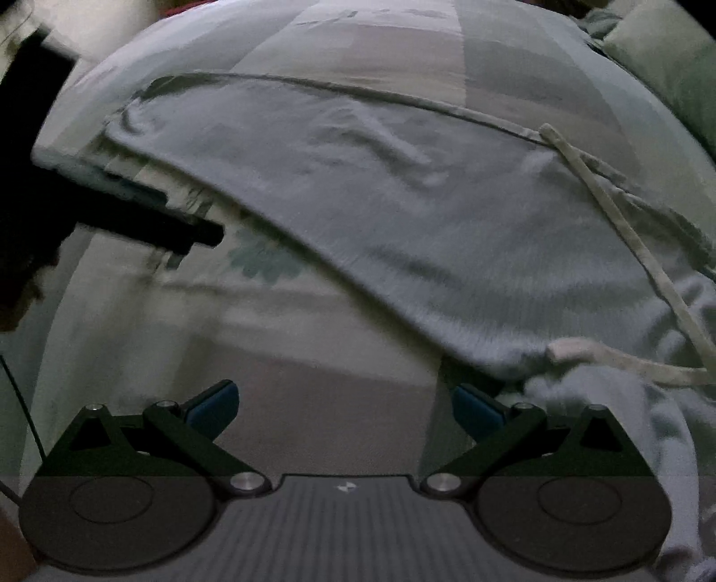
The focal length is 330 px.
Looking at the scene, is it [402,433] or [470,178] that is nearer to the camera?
[402,433]

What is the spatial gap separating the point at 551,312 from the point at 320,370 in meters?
0.183

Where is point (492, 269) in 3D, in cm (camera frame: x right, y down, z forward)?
(10.7, -3.6, 25.1)

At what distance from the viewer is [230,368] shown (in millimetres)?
230

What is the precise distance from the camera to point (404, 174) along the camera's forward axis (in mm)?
292

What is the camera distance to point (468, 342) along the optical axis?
0.750ft

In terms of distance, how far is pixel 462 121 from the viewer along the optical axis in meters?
0.325

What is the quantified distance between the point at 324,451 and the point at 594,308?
0.242 m

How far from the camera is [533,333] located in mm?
228

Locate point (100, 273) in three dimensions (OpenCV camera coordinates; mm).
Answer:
(-264, -42, 269)

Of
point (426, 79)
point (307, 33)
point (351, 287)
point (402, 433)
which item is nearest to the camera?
point (402, 433)

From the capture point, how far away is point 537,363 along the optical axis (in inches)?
8.32

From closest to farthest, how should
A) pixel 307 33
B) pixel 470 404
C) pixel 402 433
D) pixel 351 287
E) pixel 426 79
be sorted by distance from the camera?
1. pixel 470 404
2. pixel 402 433
3. pixel 351 287
4. pixel 426 79
5. pixel 307 33

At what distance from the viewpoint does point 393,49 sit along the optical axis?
0.408 m

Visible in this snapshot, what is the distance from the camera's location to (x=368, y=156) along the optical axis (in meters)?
0.305

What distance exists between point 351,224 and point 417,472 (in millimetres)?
197

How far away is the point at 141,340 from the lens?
0.240m

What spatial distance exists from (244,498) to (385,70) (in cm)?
49.7

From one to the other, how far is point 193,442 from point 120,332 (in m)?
0.242

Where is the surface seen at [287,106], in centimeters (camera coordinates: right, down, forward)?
(-8.6, -25.5, 34.9)

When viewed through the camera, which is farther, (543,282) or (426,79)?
(426,79)

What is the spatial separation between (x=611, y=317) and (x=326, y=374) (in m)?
0.242

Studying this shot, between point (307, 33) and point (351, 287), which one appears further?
point (307, 33)
